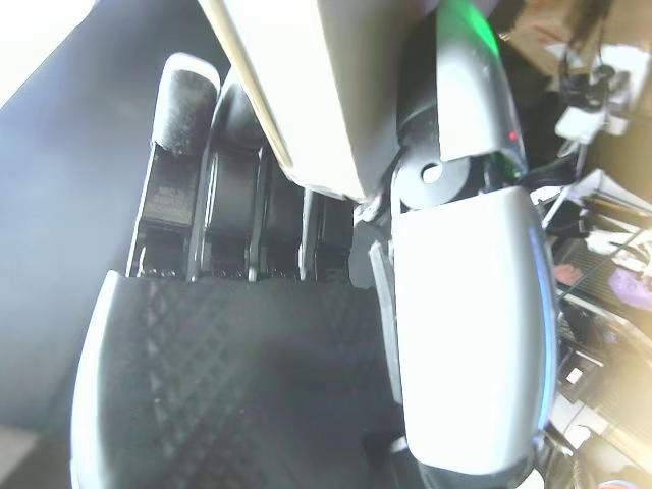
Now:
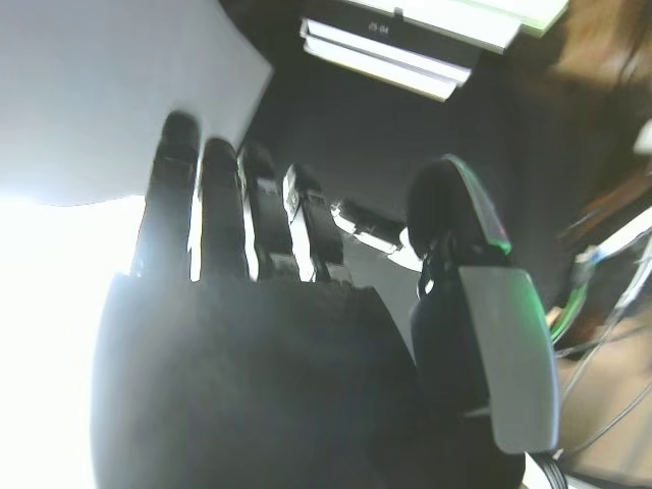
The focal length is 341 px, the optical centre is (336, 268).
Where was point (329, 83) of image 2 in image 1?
out of view
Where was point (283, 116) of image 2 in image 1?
out of view
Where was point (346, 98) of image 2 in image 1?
out of view
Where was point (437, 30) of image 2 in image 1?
out of view
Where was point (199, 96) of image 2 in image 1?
out of view
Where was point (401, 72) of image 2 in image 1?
out of view
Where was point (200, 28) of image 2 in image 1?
out of view
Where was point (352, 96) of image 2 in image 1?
out of view
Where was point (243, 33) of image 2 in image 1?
out of view
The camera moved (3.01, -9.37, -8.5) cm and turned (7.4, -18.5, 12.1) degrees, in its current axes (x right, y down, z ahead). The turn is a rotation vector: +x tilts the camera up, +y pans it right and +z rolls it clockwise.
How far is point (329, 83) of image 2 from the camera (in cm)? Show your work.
Same point in image 1: out of view, so can't triangulate
Depth ~ 78.4 cm
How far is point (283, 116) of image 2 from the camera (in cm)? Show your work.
Same point in image 1: out of view, so can't triangulate
Depth ~ 76.6 cm
